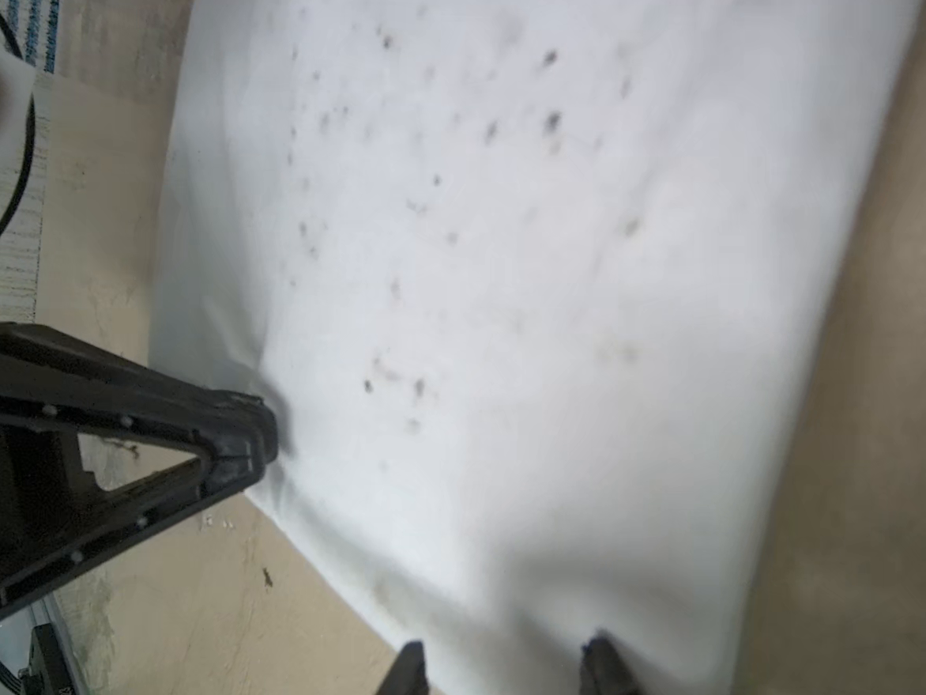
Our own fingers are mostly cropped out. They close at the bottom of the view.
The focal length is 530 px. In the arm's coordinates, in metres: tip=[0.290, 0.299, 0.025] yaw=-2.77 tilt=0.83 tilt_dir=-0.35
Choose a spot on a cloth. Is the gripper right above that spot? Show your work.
Cloth: pixel (525, 138)
Where the gripper would land: (539, 653)
Offset right in the image ≈ 0.008 m (as if seen from straight overhead; perspective puts the point's pixel left of the landing spot)
Offset up in the image ≈ 0.088 m
Image right, in the arm's axes = (cos(yaw), sin(yaw)) = (cos(-2.77), sin(-2.77)) = (-0.932, -0.363)
Image up, in the arm's axes = (-sin(yaw), cos(yaw)) = (0.363, -0.932)
Move = offset right × image right + offset up × image up = 0.008 × (-0.932, -0.363) + 0.088 × (0.363, -0.932) = (0.024, -0.085) m
Goal = tip + move = (0.290, 0.299) + (0.024, -0.085) = (0.314, 0.214) m
Length of the move = √(0.024² + (-0.085)²) = 0.088 m
Lined up (within 0.02 m)? 0.088 ≥ 0.02, so no
